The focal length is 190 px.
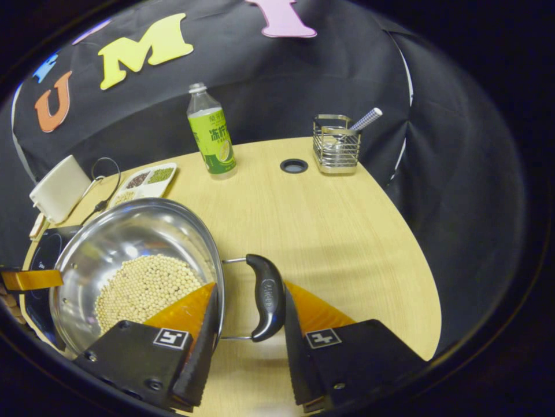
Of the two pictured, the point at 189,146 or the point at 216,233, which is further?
the point at 189,146

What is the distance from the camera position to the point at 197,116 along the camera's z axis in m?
0.252

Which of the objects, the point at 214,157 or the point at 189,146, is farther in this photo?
the point at 189,146

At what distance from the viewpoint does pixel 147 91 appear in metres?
0.364

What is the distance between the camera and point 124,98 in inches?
13.66

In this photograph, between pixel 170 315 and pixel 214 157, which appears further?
pixel 214 157

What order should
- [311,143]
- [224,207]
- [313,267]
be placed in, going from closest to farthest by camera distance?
[313,267], [224,207], [311,143]

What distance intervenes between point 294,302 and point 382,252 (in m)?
0.166

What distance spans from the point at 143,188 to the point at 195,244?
27.7 cm

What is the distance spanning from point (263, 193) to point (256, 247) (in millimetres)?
117

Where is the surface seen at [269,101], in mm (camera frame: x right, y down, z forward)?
(-11, -381, 495)

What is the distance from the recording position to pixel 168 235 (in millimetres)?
200

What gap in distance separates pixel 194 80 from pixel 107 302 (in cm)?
64.2

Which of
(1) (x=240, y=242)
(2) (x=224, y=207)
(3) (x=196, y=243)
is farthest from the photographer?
(2) (x=224, y=207)

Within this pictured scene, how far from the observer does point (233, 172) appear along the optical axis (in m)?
0.361

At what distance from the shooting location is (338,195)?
0.983ft

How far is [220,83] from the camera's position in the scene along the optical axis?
1.381 feet

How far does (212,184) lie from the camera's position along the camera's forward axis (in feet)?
1.138

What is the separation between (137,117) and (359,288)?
75.2cm

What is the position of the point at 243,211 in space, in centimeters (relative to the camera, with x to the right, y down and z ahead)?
(-5.3, 0.6, 28.4)

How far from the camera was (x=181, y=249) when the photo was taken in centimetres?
19.9

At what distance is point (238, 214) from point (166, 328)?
0.741 feet

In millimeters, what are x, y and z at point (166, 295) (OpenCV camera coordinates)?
(-122, 114, 162)
